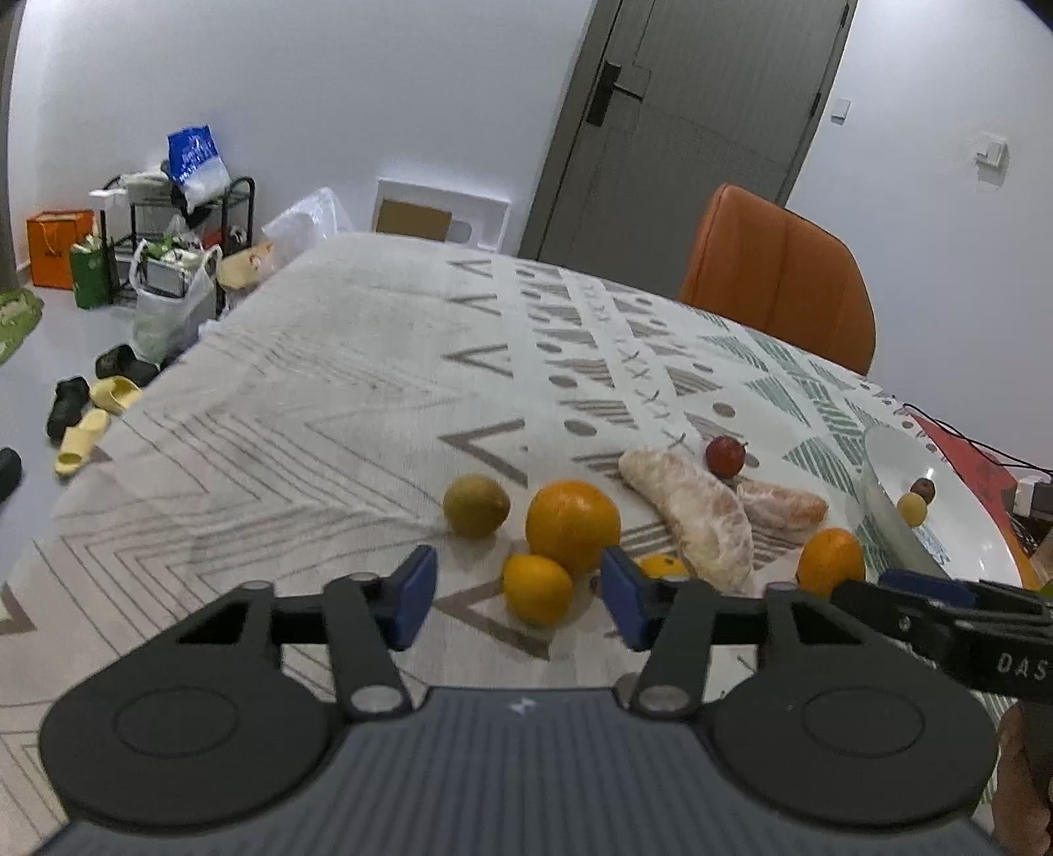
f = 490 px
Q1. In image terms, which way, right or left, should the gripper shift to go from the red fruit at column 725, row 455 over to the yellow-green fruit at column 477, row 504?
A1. left

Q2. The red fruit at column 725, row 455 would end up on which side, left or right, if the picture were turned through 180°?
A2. left

